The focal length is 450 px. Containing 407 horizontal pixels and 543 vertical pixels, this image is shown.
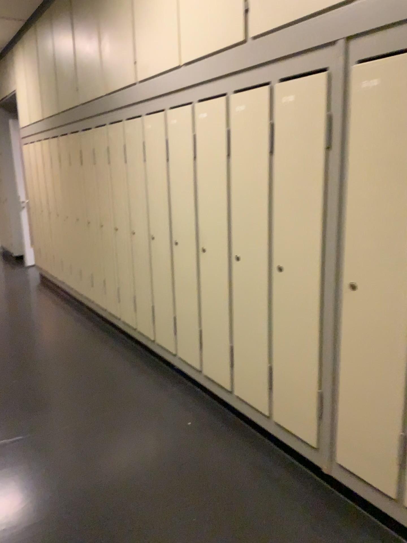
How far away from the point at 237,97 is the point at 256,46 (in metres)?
0.24

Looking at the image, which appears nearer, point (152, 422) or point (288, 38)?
point (288, 38)

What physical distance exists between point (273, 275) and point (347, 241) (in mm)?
465

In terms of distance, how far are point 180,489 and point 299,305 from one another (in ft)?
3.22

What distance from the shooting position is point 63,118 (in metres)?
4.34

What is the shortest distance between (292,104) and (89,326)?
299 centimetres

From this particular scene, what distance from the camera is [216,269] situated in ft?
8.18

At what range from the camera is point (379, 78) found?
151 cm

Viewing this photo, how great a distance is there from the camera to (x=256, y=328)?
7.43ft

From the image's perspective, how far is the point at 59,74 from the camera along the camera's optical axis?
428cm

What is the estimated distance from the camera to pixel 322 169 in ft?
5.83

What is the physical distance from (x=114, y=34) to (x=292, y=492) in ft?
10.2

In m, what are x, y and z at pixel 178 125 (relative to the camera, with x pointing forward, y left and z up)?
(2.64, 0.14, 0.82)

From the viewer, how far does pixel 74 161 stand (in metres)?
4.35

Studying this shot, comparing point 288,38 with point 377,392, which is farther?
point 288,38

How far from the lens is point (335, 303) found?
1812 mm

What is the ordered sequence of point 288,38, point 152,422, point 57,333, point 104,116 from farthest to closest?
1. point 57,333
2. point 104,116
3. point 152,422
4. point 288,38

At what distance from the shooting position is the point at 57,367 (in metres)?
3.32

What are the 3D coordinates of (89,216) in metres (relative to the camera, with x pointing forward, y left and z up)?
(4.19, 1.06, 0.46)

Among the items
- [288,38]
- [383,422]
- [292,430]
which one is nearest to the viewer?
[383,422]

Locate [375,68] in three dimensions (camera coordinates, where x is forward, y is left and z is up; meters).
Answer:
(1.52, -0.58, 0.67)

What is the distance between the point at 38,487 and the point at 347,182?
6.18ft
